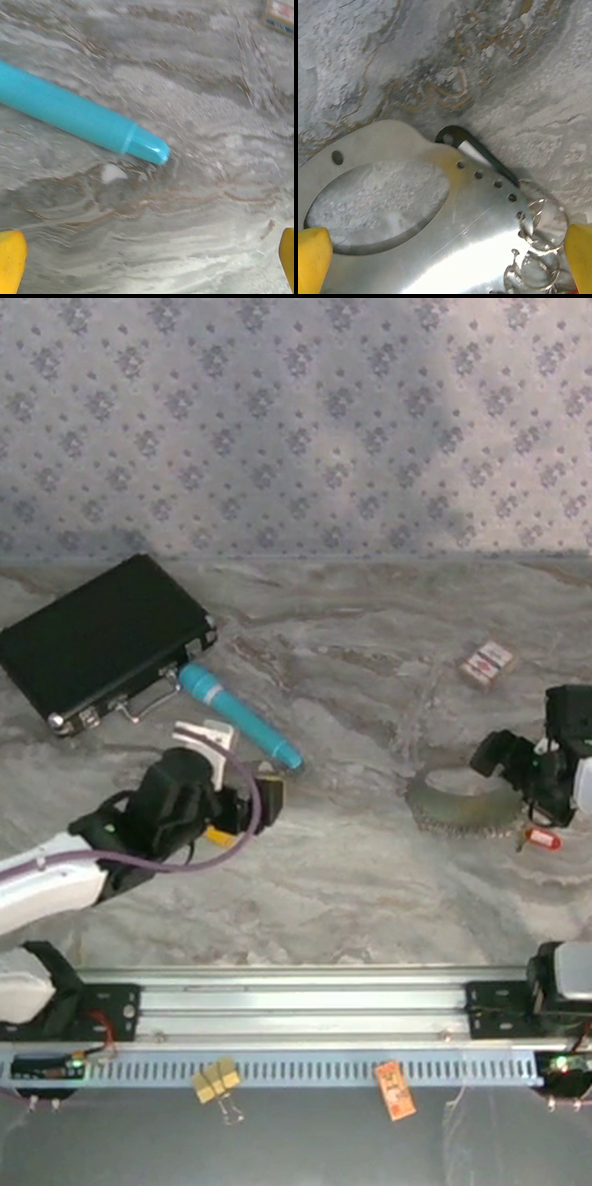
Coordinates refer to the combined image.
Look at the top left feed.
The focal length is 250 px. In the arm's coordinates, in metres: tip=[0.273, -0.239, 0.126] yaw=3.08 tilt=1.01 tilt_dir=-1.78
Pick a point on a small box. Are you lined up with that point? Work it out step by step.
Small box: at (283, 10)
Going straight down, the gripper lands at: (116, 272)
Offset right in the picture ≈ 0.228 m
Offset up in the picture ≈ 0.366 m
Picture right, in the arm's axes = (cos(yaw), sin(yaw)) = (cos(3.08), sin(3.08)) = (-0.998, 0.062)
Picture up, in the arm's axes = (-sin(yaw), cos(yaw)) = (-0.062, -0.998)
Move = offset right × picture right + offset up × picture up = 0.228 × (-0.998, 0.062) + 0.366 × (-0.062, -0.998) = (-0.250, -0.351) m
Goal = tip + move = (0.273, -0.239) + (-0.250, -0.351) = (0.023, -0.590) m
Distance to move = √((-0.250)² + (-0.351)²) = 0.431 m
Lined up (within 0.02 m)? 0.431 ≥ 0.02, so no
